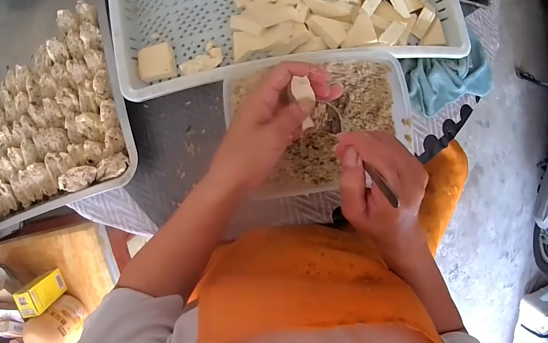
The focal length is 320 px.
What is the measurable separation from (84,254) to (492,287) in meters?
1.581

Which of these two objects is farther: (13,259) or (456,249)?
(456,249)

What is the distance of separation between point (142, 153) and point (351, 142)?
284 mm

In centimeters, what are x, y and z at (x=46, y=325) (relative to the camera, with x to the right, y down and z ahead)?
(-43.6, 27.6, 43.0)

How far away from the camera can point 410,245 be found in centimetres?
28.7

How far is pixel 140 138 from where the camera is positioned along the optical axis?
0.397 meters

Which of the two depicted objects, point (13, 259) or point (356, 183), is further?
point (13, 259)

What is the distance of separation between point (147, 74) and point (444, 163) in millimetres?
507

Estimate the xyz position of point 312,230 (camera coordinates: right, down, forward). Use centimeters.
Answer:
(4.9, 7.4, 39.1)

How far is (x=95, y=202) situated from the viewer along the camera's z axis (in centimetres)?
40.6

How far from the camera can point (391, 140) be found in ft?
0.798

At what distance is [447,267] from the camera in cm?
115.8

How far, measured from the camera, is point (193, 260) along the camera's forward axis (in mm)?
296

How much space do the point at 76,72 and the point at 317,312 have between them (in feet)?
1.328

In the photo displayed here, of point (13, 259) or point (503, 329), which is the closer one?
point (13, 259)

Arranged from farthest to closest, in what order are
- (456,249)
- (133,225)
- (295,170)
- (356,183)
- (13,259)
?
(456,249) → (13,259) → (133,225) → (295,170) → (356,183)

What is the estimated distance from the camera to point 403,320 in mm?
194

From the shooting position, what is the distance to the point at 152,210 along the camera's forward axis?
413 millimetres

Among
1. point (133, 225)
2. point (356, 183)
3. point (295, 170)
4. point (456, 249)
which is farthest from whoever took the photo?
point (456, 249)

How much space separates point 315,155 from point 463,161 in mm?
364

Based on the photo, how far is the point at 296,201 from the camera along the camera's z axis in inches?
16.55

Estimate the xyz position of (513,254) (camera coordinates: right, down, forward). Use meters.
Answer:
(1.140, 0.330, 1.133)

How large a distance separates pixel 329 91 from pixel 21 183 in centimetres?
44.5
